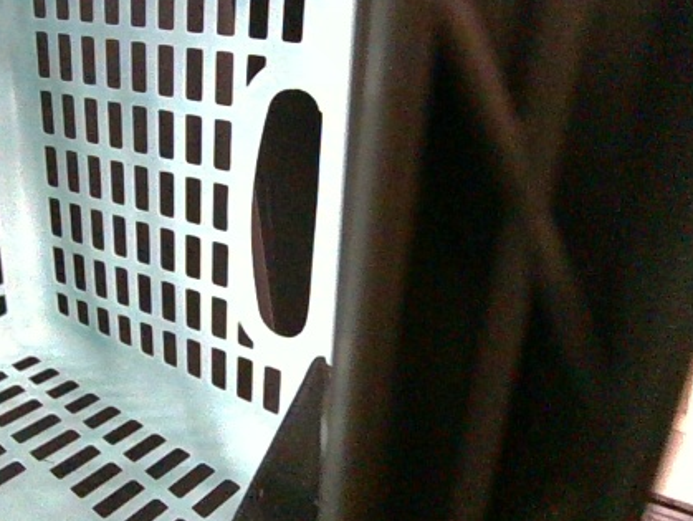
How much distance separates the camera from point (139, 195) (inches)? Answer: 11.5 in
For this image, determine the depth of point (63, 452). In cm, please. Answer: 28.7 cm
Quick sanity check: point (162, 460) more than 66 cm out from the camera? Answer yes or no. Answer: No
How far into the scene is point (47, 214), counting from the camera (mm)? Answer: 326 mm
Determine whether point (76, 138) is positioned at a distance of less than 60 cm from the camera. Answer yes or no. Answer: Yes
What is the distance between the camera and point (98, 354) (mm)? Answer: 340 mm
